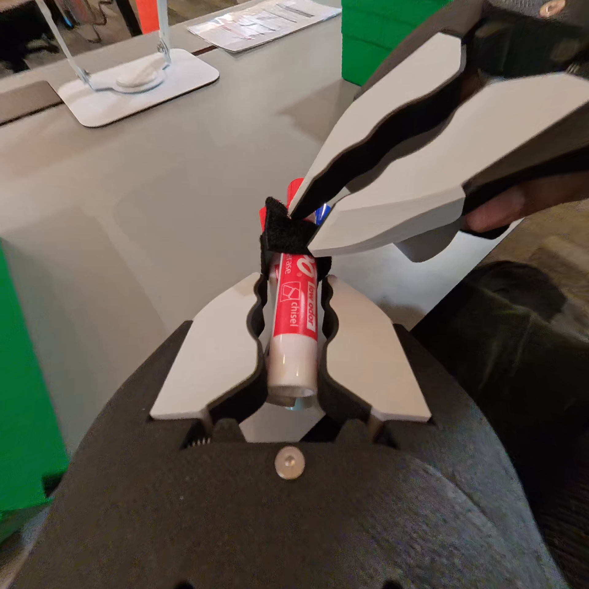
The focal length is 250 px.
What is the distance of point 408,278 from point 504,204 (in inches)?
4.68

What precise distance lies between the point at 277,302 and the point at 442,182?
0.230 ft

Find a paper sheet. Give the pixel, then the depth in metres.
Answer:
(264, 22), 0.513 metres

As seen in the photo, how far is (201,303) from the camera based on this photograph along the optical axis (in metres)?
0.212

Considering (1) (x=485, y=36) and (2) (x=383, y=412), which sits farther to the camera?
(1) (x=485, y=36)

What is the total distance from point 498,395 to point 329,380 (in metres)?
0.236

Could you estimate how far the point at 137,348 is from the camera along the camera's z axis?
7.69 inches

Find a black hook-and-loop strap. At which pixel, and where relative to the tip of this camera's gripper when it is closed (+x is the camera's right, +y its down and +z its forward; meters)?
(283,232), offset (-0.003, -0.018, -0.036)

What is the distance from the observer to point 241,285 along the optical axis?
11.5 cm

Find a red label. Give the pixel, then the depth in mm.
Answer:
(294, 318), 92 mm

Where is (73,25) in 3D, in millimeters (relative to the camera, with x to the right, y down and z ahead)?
(-2363, -2881, 2642)

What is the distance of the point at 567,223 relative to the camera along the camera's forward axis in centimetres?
111.9

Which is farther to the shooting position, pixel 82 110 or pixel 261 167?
pixel 82 110

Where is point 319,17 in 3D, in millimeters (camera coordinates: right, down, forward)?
(52, -575, 512)

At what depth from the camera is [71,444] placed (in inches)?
6.51

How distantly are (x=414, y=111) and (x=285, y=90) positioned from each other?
0.374 m

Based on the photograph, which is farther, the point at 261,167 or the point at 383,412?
the point at 261,167

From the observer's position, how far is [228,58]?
442 millimetres

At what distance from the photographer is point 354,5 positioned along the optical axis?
30.7cm

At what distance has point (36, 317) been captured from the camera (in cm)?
21.2
